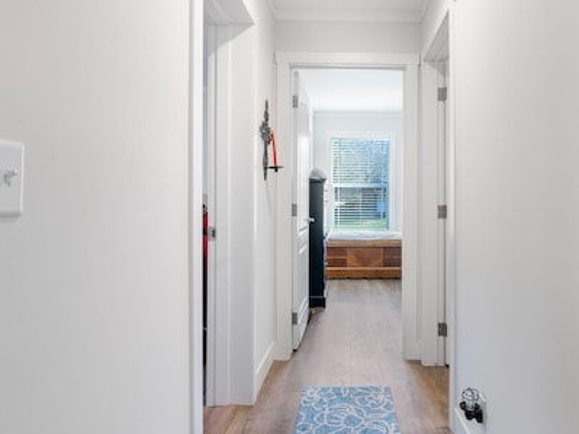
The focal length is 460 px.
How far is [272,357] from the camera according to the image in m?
3.19

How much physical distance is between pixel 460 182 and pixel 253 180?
1.15 m

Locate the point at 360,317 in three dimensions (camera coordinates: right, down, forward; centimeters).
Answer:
(68, 94, 431)

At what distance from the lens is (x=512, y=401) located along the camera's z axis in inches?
54.3

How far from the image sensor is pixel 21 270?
0.81 meters

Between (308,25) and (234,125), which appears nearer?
(234,125)

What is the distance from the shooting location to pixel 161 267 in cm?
138

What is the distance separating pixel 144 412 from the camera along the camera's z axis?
1.30 metres

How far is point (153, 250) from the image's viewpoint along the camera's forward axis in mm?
1325

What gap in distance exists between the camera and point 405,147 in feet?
10.1

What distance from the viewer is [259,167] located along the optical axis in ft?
9.19

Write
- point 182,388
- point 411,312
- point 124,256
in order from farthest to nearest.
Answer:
point 411,312 → point 182,388 → point 124,256

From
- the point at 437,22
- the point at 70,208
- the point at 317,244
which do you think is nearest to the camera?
the point at 70,208

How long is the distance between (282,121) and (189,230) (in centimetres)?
182

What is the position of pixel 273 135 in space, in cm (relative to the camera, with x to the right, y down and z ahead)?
(-10, -55, 312)

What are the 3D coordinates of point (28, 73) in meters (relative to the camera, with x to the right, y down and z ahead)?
(-0.42, -0.24, 0.81)

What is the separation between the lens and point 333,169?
7.32 m

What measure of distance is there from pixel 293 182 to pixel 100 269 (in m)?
2.33

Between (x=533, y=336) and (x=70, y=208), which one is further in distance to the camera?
(x=533, y=336)

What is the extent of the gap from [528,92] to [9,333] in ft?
4.26

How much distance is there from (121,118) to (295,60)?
2292mm

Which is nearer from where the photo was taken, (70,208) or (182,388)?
(70,208)

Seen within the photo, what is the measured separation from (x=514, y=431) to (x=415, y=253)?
1.79 m
